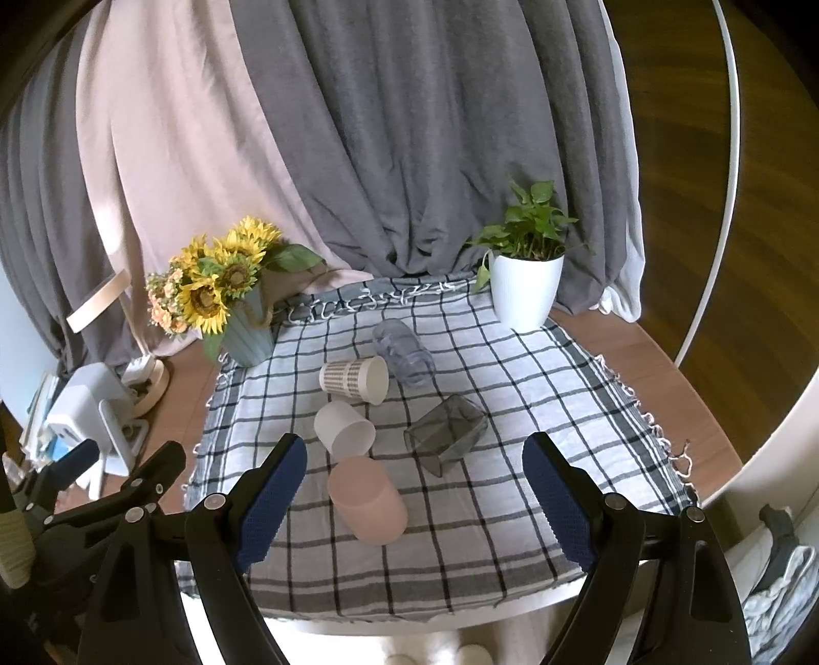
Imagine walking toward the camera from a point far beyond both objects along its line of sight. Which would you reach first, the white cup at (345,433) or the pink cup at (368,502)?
the white cup
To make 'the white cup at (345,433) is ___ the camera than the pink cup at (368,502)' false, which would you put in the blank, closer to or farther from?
closer to
